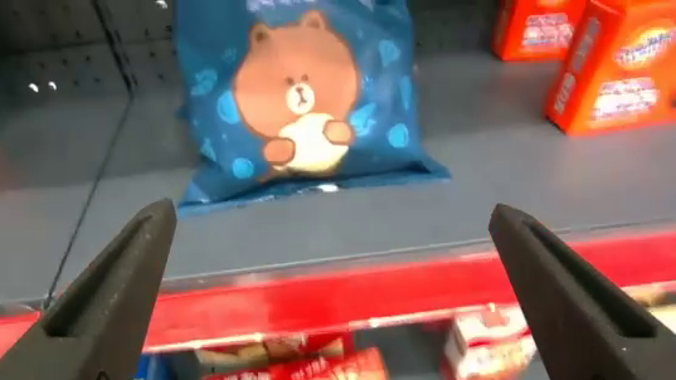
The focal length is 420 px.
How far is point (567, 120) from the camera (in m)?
0.347
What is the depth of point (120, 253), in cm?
9.6
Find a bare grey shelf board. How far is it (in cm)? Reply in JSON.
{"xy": [619, 178], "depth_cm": 30.9}
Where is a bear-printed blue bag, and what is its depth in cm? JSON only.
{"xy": [296, 64], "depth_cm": 26.8}
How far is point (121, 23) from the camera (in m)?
0.434
